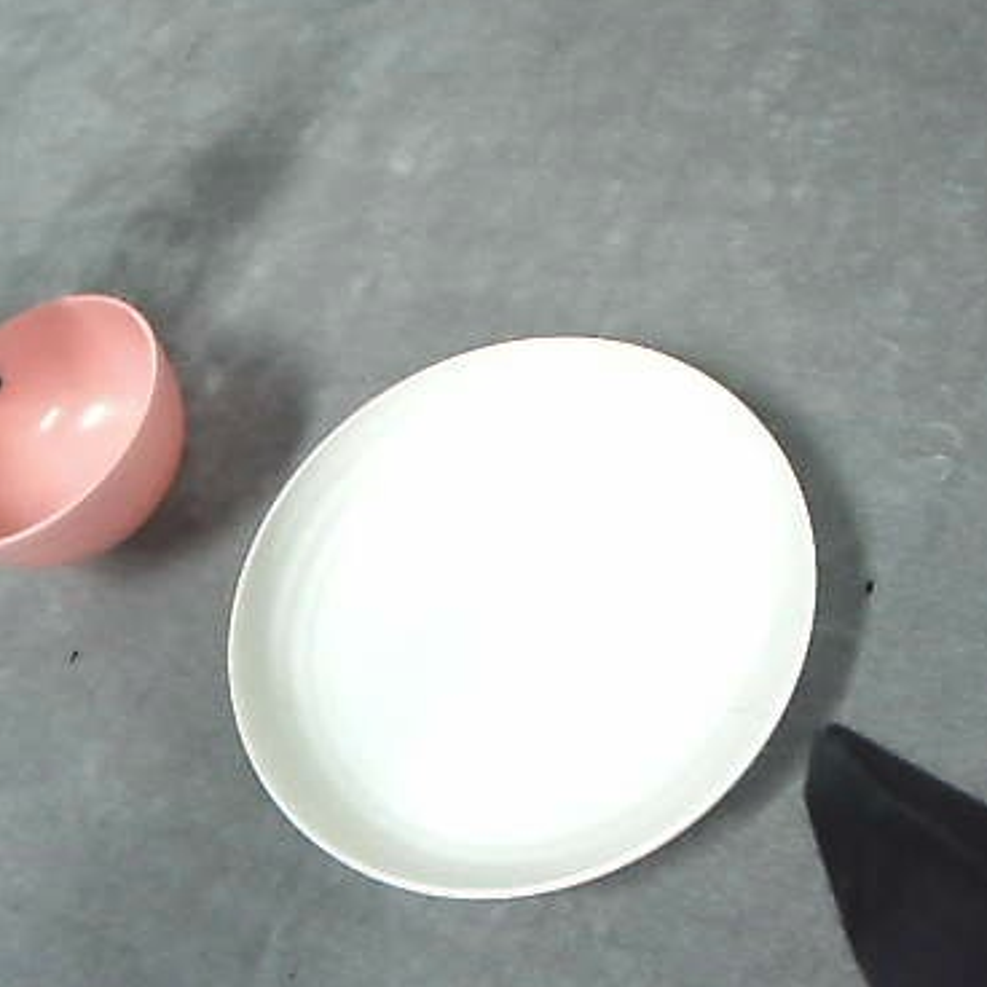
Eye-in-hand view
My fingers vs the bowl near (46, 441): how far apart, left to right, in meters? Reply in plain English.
Best guess: 0.141 m to the left.

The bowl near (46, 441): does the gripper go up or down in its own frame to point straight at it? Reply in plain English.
In the gripper's frame, the vertical direction toward the bowl near (46, 441) is down.

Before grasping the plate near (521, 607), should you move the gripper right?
yes

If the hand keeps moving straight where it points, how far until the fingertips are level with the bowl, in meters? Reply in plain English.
0.407 m.

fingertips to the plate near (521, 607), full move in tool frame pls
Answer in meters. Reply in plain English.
Move the gripper 0.054 m to the right, 0.120 m down and 0.266 m forward.

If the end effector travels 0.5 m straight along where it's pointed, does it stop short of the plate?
no

